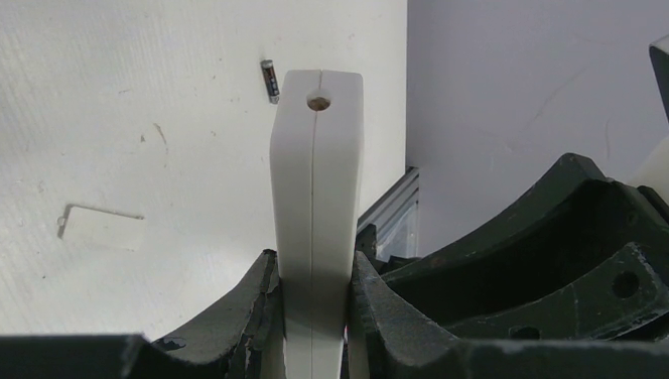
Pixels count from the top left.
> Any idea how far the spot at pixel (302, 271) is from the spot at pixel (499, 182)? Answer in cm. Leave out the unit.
72.6
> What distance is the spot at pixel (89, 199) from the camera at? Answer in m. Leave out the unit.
0.288
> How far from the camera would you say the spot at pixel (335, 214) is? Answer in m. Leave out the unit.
0.099
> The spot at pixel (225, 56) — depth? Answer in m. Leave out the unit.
0.374
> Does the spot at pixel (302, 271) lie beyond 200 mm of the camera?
Nope
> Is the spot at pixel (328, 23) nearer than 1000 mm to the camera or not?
Yep
